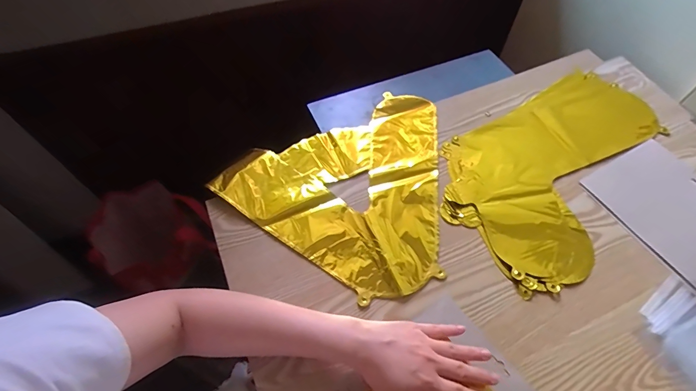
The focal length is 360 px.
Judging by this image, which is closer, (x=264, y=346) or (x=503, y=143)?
(x=264, y=346)

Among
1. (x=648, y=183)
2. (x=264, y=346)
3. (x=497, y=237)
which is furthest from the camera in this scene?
(x=648, y=183)

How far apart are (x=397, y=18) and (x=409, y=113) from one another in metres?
0.547

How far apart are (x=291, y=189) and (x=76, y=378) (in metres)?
0.334

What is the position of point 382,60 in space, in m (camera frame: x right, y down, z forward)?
(0.108, -0.421, 1.131)

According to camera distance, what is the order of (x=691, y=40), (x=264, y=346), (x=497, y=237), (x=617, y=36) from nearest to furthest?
(x=264, y=346), (x=497, y=237), (x=691, y=40), (x=617, y=36)

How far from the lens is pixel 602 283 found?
1.551ft

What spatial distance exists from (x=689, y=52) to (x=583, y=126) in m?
0.370

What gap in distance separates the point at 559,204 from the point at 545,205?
0.023 meters

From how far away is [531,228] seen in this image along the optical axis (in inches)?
20.11

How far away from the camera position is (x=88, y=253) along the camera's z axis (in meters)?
0.902

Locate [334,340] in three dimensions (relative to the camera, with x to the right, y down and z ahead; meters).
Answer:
(-0.014, 0.149, 0.374)

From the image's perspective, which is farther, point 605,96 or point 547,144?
point 605,96

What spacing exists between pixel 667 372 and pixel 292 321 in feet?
1.414

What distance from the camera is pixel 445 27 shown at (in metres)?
1.082

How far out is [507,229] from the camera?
510 millimetres

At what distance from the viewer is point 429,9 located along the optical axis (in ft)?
3.409

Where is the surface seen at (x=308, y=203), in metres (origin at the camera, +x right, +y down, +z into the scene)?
(-0.058, 0.011, 0.530)

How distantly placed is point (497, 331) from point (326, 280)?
0.217 m

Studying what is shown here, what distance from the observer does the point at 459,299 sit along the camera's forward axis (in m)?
0.460

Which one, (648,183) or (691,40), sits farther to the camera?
(691,40)

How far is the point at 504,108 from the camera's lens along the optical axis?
2.100 ft

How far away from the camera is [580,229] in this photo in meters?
0.513
